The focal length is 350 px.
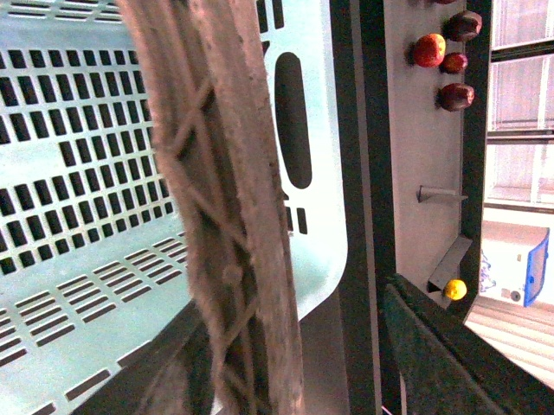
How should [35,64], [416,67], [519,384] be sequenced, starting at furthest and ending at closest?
1. [416,67]
2. [35,64]
3. [519,384]

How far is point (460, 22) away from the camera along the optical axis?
3.111ft

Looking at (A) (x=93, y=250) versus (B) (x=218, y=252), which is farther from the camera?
(A) (x=93, y=250)

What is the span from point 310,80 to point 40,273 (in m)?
0.270

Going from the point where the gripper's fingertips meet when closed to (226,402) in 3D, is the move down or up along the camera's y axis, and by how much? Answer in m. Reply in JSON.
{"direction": "down", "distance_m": 0.021}

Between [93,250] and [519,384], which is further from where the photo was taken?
[93,250]

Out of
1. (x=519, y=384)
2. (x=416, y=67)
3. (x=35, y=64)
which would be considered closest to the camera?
(x=519, y=384)

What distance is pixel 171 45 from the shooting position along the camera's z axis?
0.065 metres

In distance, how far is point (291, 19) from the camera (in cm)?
24.6

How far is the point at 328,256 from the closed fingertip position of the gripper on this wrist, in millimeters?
187

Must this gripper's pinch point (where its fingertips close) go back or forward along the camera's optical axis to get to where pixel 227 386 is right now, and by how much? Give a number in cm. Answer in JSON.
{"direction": "back", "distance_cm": 2.5}

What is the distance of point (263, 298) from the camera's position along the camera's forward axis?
76 mm

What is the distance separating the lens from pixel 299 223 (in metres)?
0.298

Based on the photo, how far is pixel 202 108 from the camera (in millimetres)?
69

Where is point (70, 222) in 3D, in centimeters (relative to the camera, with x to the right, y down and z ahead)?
(-18.1, 1.0, 30.1)

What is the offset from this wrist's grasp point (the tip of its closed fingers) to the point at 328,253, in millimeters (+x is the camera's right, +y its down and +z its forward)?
(34, 13, 183)

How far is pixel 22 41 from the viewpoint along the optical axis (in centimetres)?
26.3

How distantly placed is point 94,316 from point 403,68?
799 millimetres

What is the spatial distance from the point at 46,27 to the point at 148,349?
12.31 inches

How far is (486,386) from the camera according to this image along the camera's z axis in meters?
0.060

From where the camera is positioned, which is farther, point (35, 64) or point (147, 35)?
point (35, 64)

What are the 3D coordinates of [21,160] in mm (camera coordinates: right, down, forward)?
(-203, -41, 272)

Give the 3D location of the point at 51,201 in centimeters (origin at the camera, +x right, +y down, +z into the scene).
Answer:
(-19.0, -0.8, 28.9)

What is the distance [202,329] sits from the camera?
75 mm

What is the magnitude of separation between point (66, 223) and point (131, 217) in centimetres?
5.9

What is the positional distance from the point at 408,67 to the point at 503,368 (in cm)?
87.3

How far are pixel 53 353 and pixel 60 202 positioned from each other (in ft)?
0.425
